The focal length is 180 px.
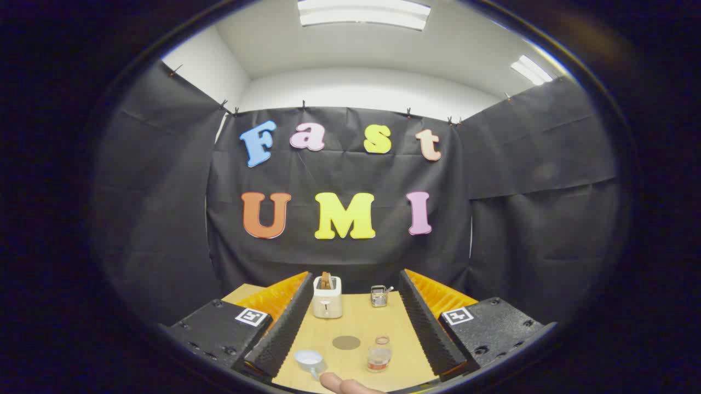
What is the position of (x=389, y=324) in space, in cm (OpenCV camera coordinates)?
(13.0, 53.5, 53.2)

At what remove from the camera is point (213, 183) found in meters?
0.910

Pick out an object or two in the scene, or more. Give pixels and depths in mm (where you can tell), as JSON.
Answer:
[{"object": "small wire basket", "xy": [378, 295]}, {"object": "pale toaster", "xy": [327, 299], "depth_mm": 581}, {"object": "wooden table", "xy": [356, 322], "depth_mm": 554}]

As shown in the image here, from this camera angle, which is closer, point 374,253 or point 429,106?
point 374,253

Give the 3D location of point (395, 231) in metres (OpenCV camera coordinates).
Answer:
(0.235, 0.190, 1.023)

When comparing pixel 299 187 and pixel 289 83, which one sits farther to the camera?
pixel 289 83

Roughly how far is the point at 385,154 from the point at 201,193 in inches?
49.59

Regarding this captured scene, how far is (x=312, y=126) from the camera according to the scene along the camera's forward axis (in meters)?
1.083

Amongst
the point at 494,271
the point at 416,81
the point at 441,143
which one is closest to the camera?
the point at 494,271

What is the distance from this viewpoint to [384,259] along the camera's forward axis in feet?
3.232

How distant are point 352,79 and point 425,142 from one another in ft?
3.192

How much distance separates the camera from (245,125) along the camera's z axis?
1.035 m

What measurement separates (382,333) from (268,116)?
5.214 feet

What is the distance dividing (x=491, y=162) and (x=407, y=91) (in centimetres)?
103.3

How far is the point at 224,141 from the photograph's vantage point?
969 mm

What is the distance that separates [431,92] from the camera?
1.310 meters

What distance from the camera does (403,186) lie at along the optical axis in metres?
1.086

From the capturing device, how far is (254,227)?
932 millimetres
